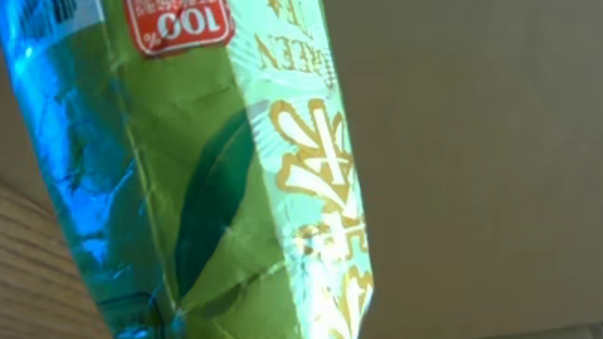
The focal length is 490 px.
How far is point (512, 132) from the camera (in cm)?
30.2
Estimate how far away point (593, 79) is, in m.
0.263
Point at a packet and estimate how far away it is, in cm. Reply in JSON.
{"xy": [160, 20], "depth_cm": 6.7}
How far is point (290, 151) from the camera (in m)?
0.070
